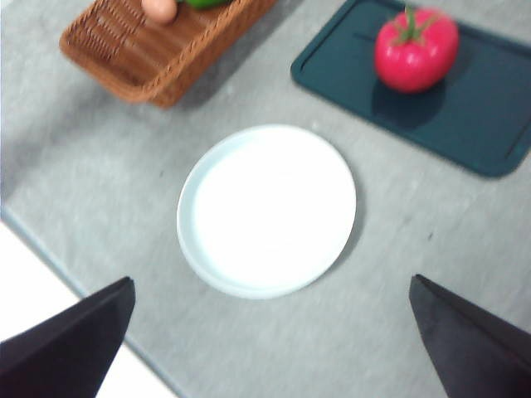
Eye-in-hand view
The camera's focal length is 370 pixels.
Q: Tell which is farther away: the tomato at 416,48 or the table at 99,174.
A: the table
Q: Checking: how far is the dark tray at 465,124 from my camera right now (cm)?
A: about 38.0 cm
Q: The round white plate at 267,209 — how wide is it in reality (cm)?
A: about 18.5 cm
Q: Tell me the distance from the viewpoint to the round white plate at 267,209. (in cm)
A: about 39.3 cm
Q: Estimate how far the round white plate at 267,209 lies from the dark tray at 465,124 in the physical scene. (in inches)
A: about 8.6 in
